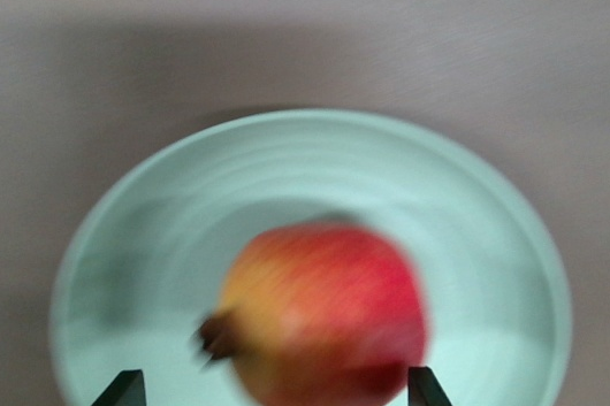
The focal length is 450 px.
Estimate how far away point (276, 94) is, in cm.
18.8
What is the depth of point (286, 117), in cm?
17.4
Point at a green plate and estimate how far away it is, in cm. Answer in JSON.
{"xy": [489, 224], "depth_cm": 19.4}
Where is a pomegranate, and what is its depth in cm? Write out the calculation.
Position in the image: (328, 322)
Endpoints: (259, 403), (384, 236)
Span in pixels = √((384 − 259)² + (403 − 236)²) = 209 px
Physical span ≈ 7.6 cm
Depth = focal length × physical span ÷ span in pixels = 450 × 7.6 ÷ 209 = 16.4 cm
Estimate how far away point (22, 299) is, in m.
0.22
